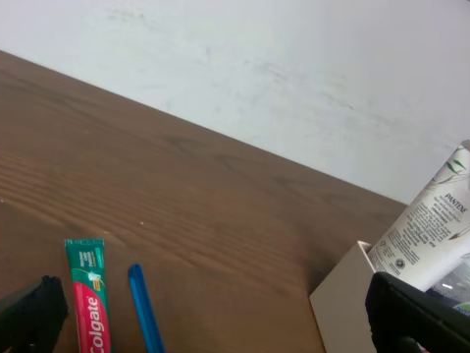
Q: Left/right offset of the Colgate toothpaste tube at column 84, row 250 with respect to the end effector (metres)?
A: It comes to 0.110 metres left.
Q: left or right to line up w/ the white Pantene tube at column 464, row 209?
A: Right, as far as I can tell.
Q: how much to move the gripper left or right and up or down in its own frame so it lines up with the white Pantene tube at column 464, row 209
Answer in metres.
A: Go 0.197 metres right and 0.056 metres down.
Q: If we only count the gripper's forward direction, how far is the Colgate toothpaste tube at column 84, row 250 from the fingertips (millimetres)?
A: The Colgate toothpaste tube at column 84, row 250 is 155 millimetres ahead.
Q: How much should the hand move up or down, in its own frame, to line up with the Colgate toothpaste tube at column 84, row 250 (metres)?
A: You'd move 0.110 metres down.
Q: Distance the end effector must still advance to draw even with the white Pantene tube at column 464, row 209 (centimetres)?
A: 13.6 centimetres.
